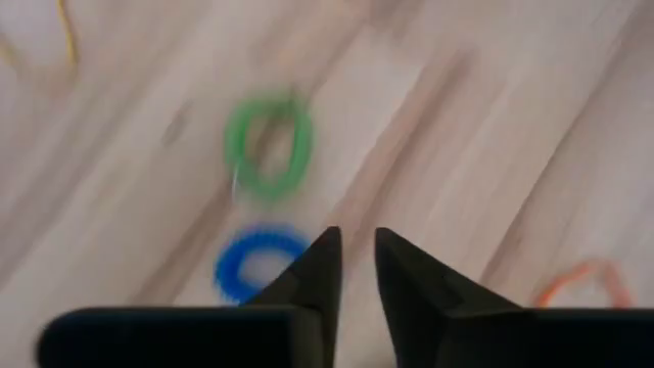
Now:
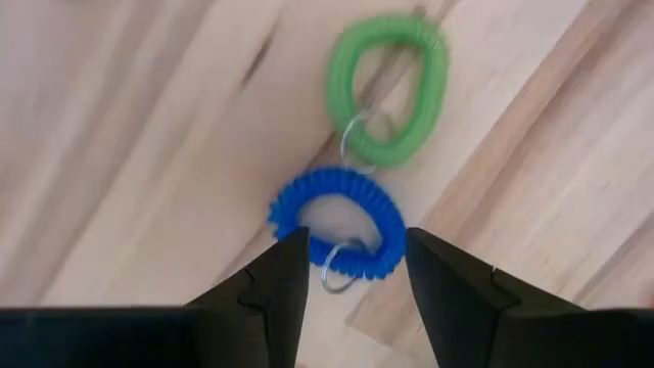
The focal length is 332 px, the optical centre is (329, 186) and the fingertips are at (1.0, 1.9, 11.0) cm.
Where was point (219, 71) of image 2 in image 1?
[146, 134]
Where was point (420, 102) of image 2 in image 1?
[295, 147]
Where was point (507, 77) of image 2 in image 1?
[365, 127]
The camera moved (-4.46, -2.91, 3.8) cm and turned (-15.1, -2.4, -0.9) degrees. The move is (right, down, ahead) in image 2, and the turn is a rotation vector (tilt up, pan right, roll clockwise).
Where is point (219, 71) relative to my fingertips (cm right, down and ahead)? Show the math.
In image 1: (146, 134)
Lens distortion: small
Corrected for the turn = (146, 134) rotated by (15.1, 2.4, 0.9) degrees = (151, 38)
Parallax in x = 151 - 219 = -68 px
Pixels from centre = 151 - 329 = -178 px
Depth = (focal length * move right - pixels from centre * move ahead) / parallax = (332 * (-4.46) - (-178) * 3.8) / (-68) = (-1480.72 - (-676.4)) / (-68) = -804.32 / (-68) = 11.8 cm
Right of the camera = (x - centre x) * depth / focal length = (219 - 329) * 11.8 / 332 = -3.9 cm
Down from the camera = (y - centre y) * depth / focal length = (71 - 186) * 11.8 / 332 = -4.1 cm
Offset = (right, down, depth) - fingertips = (-3.9, -4.1, 11.8) - (1.0, 1.9, 11.0) = (-4.9, -6.0, 0.8) cm
If I closed now, would that point be between the fingertips? no
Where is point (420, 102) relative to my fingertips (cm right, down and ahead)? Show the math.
In image 1: (295, 147)
Lens distortion: small
Corrected for the turn = (295, 147) rotated by (15.1, 2.4, 0.9) degrees = (309, 53)
Parallax in x = 309 - 420 = -111 px
Pixels from centre = 309 - 329 = -20 px
Depth = (focal length * move right - pixels from centre * move ahead) / parallax = (332 * (-4.46) - (-20) * 3.8) / (-111) = (-1480.72 - (-76)) / (-111) = -1404.72 / (-111) = 12.7 cm
Right of the camera = (x - centre x) * depth / focal length = (420 - 329) * 12.7 / 332 = 3.5 cm
Down from the camera = (y - centre y) * depth / focal length = (102 - 186) * 12.7 / 332 = -3.2 cm
Offset = (right, down, depth) - fingertips = (3.5, -3.2, 12.7) - (1.0, 1.9, 11.0) = (2.5, -5.1, 1.7) cm
If I closed now, would that point be between the fingertips? no
